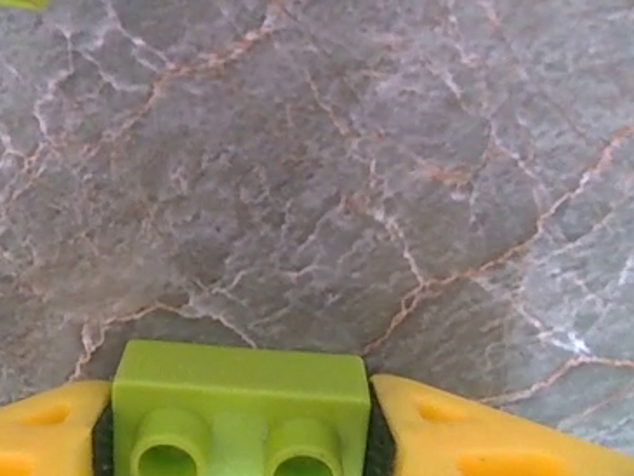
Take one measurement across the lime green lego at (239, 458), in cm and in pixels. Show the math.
True span ≈ 3.0 cm
Endpoints: (115, 458), (362, 458)
Span in pixels = 362 − 115 = 247 px
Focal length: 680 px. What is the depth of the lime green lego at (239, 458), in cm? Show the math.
Distance = focal length × true span ÷ span in pixels = 680 × 3.0 ÷ 247 = 8.3 cm
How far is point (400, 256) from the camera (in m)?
0.09
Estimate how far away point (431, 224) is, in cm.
8.3
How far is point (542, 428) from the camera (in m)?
0.07
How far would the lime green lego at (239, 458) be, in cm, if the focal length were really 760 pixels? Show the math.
Distance = focal length × true span ÷ span in pixels = 760 × 3.0 ÷ 247 = 9.2 cm
